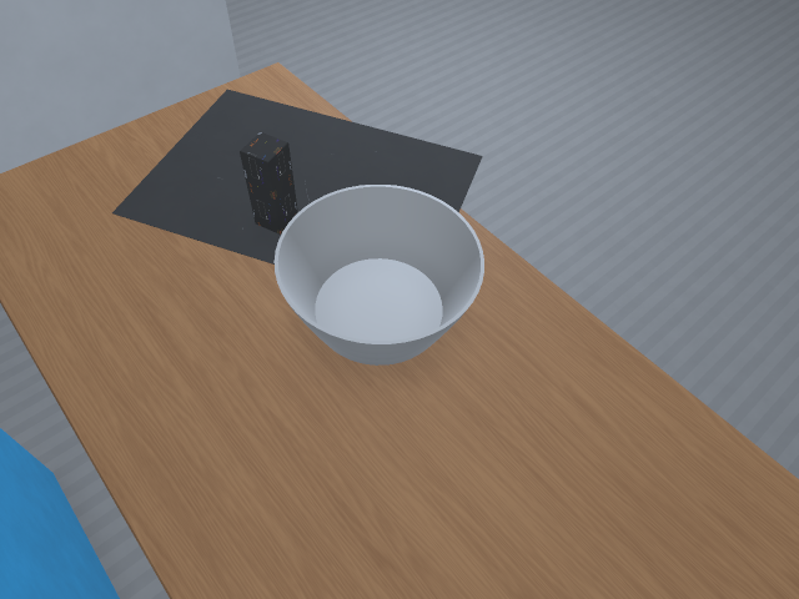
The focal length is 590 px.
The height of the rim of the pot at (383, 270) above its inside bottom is 96mm.
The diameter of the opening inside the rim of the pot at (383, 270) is 224mm.
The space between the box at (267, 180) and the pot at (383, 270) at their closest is 64mm.
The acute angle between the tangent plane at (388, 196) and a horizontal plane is 74 deg.
